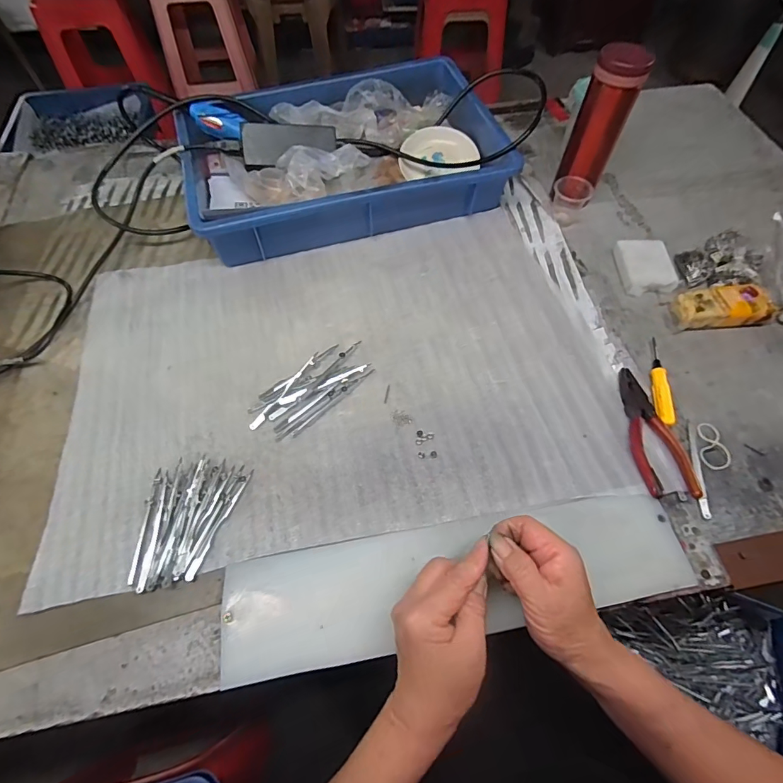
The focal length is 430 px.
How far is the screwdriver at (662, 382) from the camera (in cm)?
48.9
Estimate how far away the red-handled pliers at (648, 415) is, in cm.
45.3
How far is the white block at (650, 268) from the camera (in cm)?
57.8
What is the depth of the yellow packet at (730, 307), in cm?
52.8
